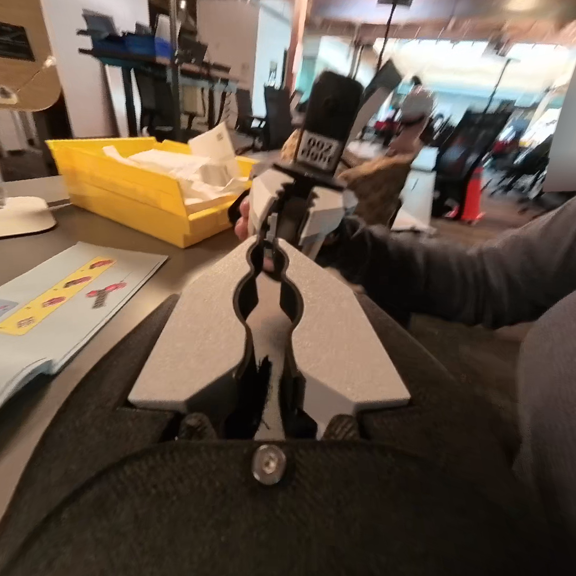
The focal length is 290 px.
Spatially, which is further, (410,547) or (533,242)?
(533,242)

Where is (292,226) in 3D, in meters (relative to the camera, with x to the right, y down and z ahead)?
(0.003, -0.048, 0.222)

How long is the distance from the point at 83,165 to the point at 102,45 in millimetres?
2350

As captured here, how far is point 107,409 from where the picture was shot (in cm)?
6.2

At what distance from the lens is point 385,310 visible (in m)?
0.358

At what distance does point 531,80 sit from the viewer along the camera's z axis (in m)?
4.888

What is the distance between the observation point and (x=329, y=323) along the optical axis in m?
0.086

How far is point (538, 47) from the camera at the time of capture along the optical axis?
4.807 m

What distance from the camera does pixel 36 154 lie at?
10.347 ft

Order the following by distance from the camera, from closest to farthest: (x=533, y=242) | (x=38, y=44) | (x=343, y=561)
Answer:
1. (x=343, y=561)
2. (x=533, y=242)
3. (x=38, y=44)

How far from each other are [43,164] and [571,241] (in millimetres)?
4066

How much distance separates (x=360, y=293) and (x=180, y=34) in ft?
9.131

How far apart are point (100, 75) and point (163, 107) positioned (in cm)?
258.9

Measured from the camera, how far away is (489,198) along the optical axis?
439.1 cm

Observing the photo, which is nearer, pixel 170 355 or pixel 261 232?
pixel 170 355

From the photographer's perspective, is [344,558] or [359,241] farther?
[359,241]

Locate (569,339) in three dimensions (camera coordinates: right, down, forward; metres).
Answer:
(0.203, 0.036, 0.223)

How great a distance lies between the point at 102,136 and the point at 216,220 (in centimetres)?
540.0

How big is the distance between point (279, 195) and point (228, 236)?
0.954ft

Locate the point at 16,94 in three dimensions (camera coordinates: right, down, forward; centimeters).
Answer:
(-36.4, -25.9, 34.9)

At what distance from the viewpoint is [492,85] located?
194.65 inches

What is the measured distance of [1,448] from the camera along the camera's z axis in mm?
169

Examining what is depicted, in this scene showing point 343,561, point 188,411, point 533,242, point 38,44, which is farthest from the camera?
point 38,44
